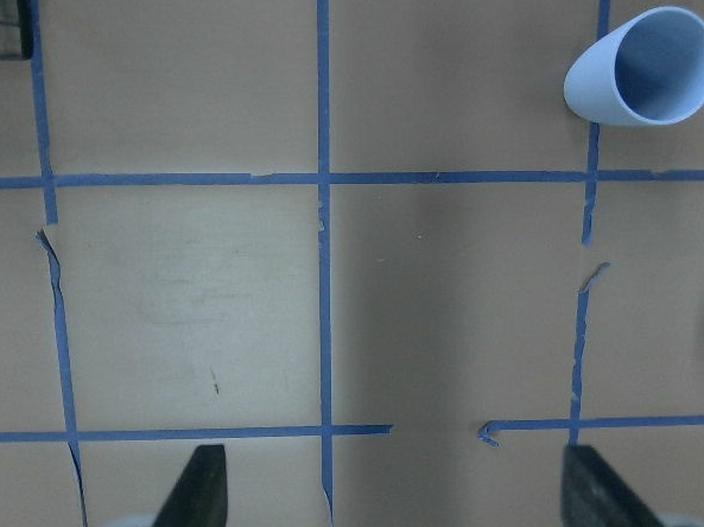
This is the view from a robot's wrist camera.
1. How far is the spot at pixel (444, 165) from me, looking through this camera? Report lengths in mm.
~489 mm
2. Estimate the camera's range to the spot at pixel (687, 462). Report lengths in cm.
~55.2 cm
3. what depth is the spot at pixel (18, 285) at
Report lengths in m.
~0.493 m
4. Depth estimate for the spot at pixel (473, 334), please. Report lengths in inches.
~20.4 in
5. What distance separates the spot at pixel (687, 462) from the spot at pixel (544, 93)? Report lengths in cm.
~39.4 cm
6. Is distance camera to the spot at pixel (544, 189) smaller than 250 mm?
nope
